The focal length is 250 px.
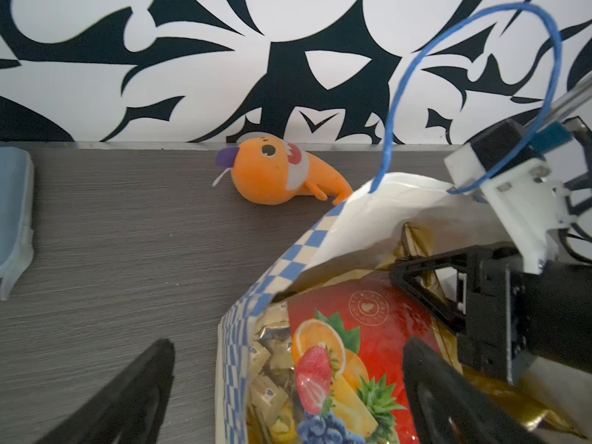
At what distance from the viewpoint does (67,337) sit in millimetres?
294

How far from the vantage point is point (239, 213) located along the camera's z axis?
422 millimetres

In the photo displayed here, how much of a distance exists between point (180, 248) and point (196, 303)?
0.272ft

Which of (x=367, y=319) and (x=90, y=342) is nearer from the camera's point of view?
(x=367, y=319)

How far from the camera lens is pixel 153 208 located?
1.269 ft

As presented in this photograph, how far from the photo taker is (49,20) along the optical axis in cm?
27.5

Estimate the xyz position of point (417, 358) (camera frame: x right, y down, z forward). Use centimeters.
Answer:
(4.2, 4.5, 9.0)

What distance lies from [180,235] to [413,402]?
36.6 cm

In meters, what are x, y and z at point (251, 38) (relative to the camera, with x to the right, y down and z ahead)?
(-0.064, -0.247, 0.345)

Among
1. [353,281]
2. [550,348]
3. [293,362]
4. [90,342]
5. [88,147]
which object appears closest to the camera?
[550,348]

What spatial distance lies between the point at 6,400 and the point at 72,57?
39.3 cm

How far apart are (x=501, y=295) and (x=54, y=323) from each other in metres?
0.450

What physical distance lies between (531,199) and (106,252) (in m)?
0.461

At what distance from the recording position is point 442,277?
206 mm

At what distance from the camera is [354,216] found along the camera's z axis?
17.9 centimetres

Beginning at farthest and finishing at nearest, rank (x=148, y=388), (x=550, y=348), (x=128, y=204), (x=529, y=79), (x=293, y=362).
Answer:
(x=529, y=79) → (x=128, y=204) → (x=293, y=362) → (x=550, y=348) → (x=148, y=388)

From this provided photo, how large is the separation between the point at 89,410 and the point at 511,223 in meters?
0.218

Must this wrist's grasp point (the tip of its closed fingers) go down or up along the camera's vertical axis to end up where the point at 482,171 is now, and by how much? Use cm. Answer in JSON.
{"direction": "up", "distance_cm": 7.9}

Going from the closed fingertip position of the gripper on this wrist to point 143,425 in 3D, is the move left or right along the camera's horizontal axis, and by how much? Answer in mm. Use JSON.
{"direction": "left", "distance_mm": 45}

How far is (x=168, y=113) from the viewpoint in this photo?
1.355 ft

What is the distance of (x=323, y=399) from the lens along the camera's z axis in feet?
0.612

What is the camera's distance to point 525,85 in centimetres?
55.9

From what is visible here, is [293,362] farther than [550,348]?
Yes

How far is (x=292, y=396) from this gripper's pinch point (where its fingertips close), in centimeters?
11.9

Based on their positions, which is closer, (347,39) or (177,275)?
(177,275)

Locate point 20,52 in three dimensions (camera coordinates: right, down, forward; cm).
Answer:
(-35.6, -20.4, 29.4)

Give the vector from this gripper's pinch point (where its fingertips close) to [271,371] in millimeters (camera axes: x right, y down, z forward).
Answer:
(-15, 62, 100)
